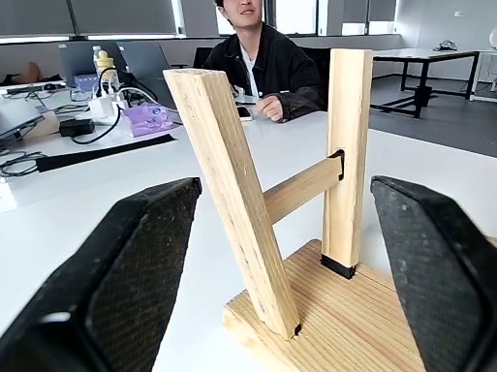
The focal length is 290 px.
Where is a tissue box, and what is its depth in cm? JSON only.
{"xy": [144, 119], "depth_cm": 78.0}
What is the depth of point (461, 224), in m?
0.063
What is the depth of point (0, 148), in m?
0.729
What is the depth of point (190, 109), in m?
0.157
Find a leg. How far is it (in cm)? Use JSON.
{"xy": [349, 92], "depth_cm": 24.9}
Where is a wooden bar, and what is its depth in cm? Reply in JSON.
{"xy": [201, 92], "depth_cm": 14.6}
